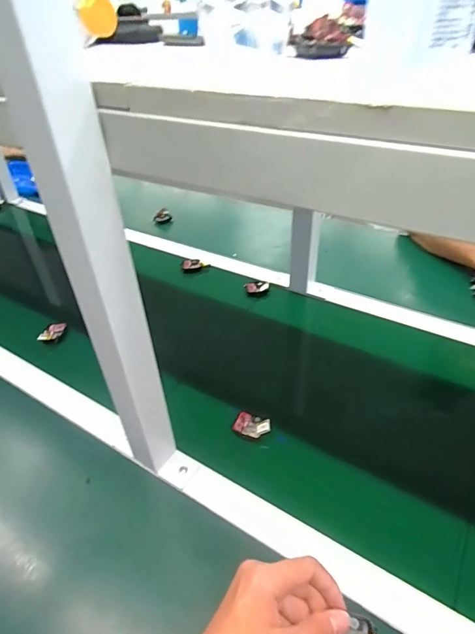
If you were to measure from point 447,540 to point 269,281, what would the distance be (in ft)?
1.69

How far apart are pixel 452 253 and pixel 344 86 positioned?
0.61 m

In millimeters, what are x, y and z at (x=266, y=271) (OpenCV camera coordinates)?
(60, -94, 828)

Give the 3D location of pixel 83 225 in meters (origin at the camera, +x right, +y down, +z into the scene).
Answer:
(-0.112, -0.066, 0.290)

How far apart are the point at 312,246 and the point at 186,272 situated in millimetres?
294

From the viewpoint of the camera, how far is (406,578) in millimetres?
417

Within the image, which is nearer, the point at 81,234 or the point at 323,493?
the point at 81,234

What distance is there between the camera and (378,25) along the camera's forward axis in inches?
11.80

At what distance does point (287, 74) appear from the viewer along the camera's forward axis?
0.32 m

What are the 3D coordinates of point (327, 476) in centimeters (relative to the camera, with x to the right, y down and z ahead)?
(10.6, 18.8, 47.3)

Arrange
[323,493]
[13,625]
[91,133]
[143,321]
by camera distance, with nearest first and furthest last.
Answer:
[91,133] < [143,321] < [323,493] < [13,625]

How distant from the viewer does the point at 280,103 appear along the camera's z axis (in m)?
0.20

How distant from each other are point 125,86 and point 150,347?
0.756 feet

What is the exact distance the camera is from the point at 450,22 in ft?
0.72

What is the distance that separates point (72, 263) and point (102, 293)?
0.03 m

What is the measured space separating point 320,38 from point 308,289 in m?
0.50

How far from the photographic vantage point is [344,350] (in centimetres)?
87.6

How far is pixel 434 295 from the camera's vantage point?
79.6 centimetres

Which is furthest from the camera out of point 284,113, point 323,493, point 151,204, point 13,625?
point 151,204

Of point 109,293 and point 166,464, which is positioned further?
point 166,464

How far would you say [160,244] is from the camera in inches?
32.07

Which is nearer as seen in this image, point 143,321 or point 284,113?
point 284,113

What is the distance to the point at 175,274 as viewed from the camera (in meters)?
0.88
